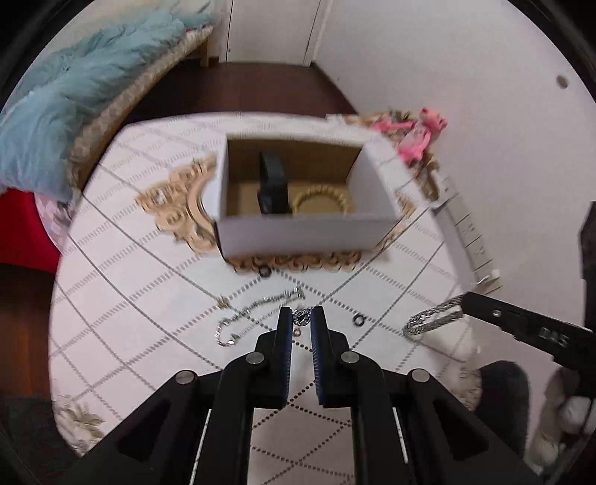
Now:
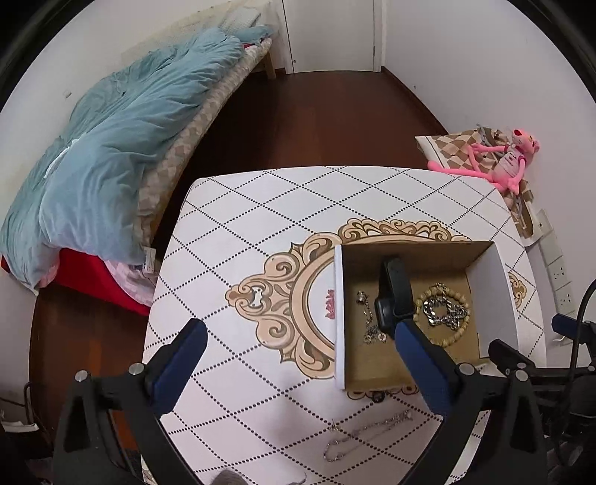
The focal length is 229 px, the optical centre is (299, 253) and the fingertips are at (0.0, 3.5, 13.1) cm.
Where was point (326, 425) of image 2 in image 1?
[214, 301]
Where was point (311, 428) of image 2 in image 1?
[200, 305]
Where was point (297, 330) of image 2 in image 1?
[190, 217]
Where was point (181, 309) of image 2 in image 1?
[96, 214]
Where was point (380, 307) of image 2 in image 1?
[262, 198]
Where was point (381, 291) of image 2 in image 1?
[262, 181]
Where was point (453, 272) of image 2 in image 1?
[335, 182]
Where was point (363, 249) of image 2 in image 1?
[246, 147]
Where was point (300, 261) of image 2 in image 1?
[198, 170]
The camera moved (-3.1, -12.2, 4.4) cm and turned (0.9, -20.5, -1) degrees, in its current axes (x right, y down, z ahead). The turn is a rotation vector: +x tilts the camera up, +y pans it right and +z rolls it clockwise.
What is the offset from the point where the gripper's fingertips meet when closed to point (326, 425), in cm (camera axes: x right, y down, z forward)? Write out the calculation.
Match in image 1: (214, 301)
Lens distortion: too large to triangulate
Depth ≈ 18.2 cm
Right of the camera ≈ 2.7 cm
Down from the camera ≈ 17.3 cm
Offset = (right, down, depth) − fingertips = (2.7, 17.3, 18.2) − (0.0, 3.5, 13.1) = (2.7, 13.8, 5.1) cm
Between the fingers? no
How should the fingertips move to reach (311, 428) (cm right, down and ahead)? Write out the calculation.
Match in image 1: (200, 305)
Lens distortion: too large to triangulate
Depth ≈ 18.2 cm
Right of the camera ≈ 1.2 cm
Down from the camera ≈ 17.6 cm
Offset = (right, down, depth) − fingertips = (1.2, 17.6, 18.2) − (0.0, 3.5, 13.1) = (1.2, 14.1, 5.1) cm
Between the fingers? no
